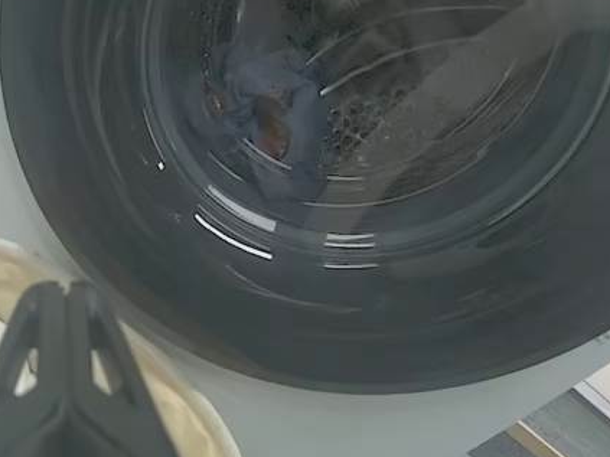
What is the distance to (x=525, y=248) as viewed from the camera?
1.804 ft

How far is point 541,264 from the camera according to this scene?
547mm

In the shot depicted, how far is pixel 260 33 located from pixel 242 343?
0.243 metres

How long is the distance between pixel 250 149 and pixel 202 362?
19.2cm

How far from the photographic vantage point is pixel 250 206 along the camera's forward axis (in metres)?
0.613

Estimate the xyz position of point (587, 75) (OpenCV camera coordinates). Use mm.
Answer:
(176, -100, 531)

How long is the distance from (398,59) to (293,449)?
35.0 centimetres

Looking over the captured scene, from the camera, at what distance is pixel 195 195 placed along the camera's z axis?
570mm

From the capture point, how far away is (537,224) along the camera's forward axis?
0.550 metres

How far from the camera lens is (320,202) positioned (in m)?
0.644

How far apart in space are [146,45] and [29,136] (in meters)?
0.111

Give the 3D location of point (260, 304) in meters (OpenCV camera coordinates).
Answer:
(-0.035, 0.058, 0.556)

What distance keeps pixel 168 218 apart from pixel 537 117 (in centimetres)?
26.5

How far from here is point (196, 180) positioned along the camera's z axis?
0.578 m

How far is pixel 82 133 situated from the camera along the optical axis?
49.8 centimetres

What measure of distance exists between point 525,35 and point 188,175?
0.252 m

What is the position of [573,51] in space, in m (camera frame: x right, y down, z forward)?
(0.167, -0.116, 0.527)

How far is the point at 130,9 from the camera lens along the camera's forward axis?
0.496 metres
